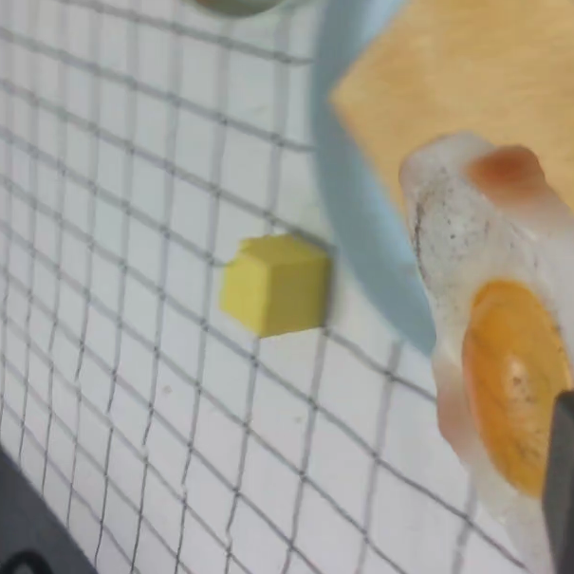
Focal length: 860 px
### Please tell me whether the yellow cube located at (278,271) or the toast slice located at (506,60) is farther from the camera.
the yellow cube

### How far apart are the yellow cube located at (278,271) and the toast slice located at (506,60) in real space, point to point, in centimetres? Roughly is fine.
14cm

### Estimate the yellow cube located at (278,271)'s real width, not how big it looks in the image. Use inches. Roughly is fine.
2in

